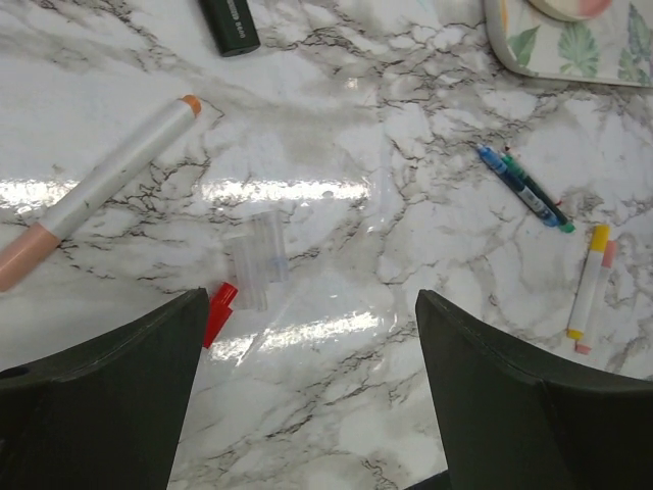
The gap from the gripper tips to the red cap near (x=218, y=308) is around 3.0 inches.
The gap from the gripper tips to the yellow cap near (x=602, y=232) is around 15.1 inches.
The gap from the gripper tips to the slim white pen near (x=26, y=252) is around 4.8 inches.
